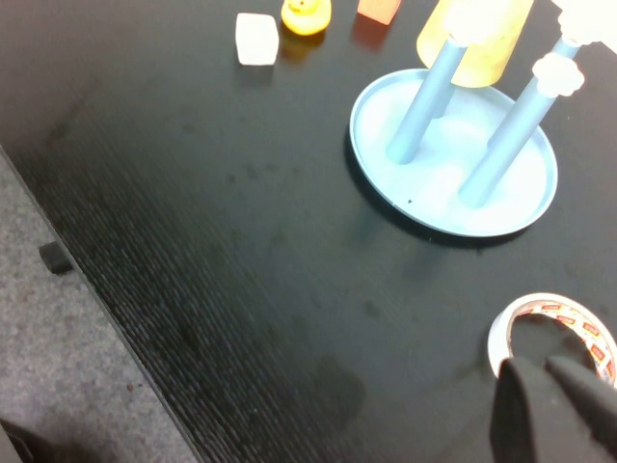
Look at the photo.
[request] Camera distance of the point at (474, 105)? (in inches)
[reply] 22 in
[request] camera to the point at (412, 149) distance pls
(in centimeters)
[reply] 49 cm
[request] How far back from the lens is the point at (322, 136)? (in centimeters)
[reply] 50 cm
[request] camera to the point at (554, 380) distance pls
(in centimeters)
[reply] 10 cm
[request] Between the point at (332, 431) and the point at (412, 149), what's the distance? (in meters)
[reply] 0.24 m
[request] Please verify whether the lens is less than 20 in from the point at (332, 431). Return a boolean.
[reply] true
